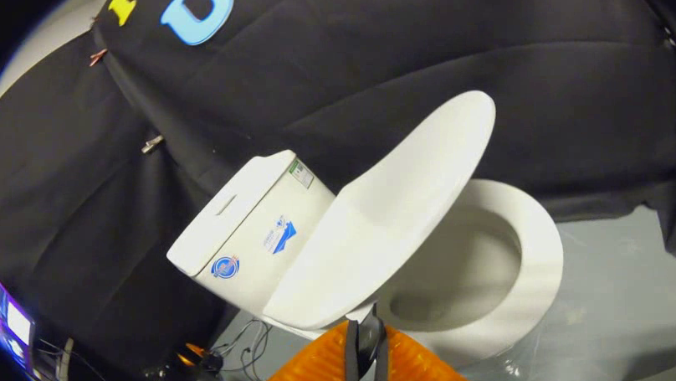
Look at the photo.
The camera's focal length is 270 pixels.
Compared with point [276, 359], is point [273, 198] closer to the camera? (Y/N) Y
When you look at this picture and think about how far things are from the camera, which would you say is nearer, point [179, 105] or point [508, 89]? point [508, 89]
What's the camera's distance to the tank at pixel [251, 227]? roughly 513 mm
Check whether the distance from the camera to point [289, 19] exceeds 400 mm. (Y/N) Y
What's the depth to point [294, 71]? roughly 688 mm
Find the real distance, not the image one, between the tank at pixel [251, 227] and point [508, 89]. roughly 637 mm
